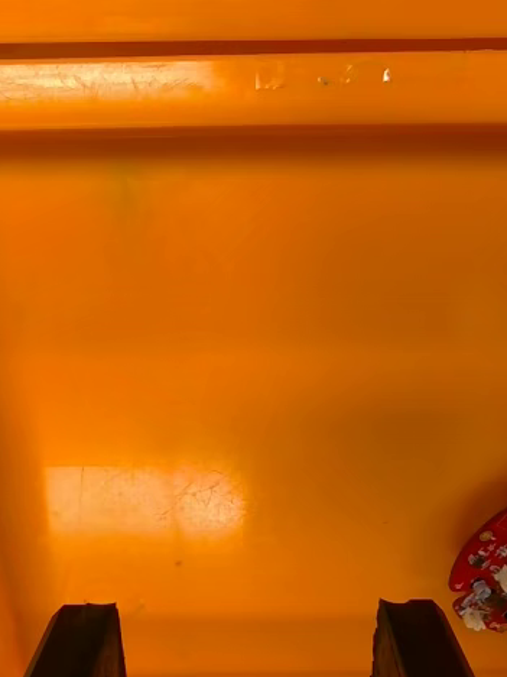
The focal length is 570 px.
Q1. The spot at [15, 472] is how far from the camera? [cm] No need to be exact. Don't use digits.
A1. twenty-four centimetres

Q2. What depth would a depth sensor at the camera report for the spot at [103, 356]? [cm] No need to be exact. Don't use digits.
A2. twenty-two centimetres

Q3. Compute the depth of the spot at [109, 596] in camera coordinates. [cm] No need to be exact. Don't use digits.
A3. twenty-seven centimetres

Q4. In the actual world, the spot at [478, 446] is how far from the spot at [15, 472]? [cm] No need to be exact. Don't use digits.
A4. twenty centimetres

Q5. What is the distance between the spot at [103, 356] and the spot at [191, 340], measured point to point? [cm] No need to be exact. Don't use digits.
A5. four centimetres

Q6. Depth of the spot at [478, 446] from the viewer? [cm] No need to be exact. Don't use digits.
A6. twenty-four centimetres

